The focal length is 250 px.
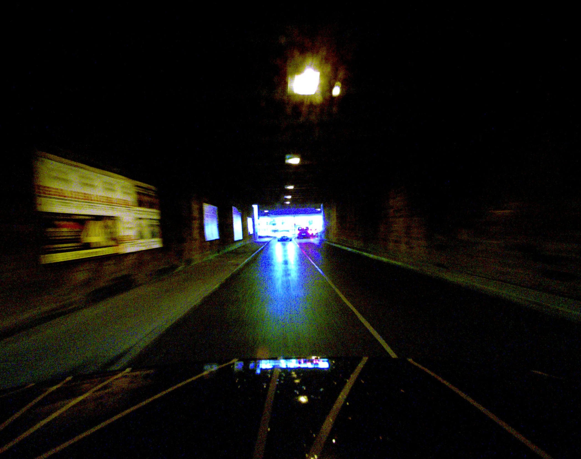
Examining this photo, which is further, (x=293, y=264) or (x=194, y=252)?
(x=293, y=264)

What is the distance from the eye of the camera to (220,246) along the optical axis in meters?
14.3

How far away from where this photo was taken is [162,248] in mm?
7545

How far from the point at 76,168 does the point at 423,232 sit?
9.85 metres

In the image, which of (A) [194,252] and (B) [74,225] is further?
(A) [194,252]

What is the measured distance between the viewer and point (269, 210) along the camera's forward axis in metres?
39.7

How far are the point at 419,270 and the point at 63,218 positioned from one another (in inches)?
363

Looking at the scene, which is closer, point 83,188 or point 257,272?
point 83,188

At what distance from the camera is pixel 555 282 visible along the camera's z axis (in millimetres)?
4725

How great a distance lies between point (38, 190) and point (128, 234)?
2.22 meters

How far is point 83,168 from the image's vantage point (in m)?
4.71

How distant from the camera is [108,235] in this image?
17.1 feet

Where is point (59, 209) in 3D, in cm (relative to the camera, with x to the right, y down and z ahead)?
(-388, -33, 409)

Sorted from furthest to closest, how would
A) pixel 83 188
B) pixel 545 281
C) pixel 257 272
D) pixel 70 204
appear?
pixel 257 272 → pixel 545 281 → pixel 83 188 → pixel 70 204

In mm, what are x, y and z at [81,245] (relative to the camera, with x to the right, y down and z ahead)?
(-3852, 302, 4485)

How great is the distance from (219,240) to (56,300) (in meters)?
10.3

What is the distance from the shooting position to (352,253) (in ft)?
50.1

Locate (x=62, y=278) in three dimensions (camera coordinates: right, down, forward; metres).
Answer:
(-3.83, 0.82, 4.07)

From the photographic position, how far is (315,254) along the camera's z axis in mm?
15179

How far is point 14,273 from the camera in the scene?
3.36 meters

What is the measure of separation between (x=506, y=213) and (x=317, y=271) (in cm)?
569

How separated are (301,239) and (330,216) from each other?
762 centimetres

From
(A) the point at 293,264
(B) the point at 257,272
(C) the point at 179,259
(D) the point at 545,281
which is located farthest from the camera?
(A) the point at 293,264
